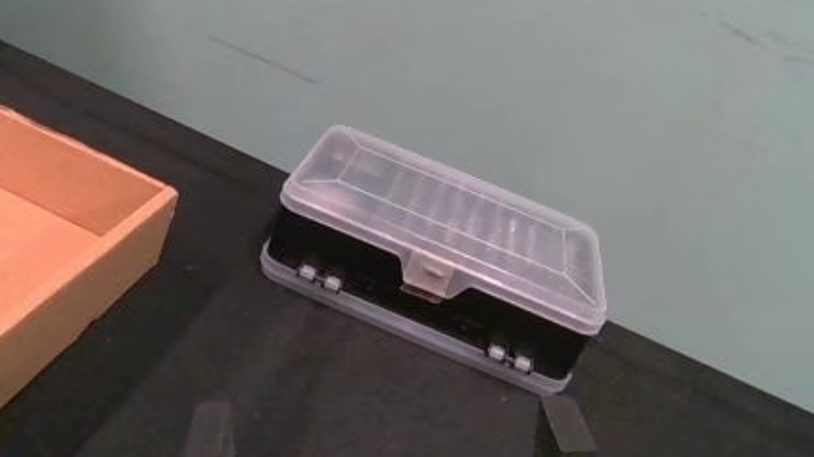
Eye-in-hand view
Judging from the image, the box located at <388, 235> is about 15.0 cm long.
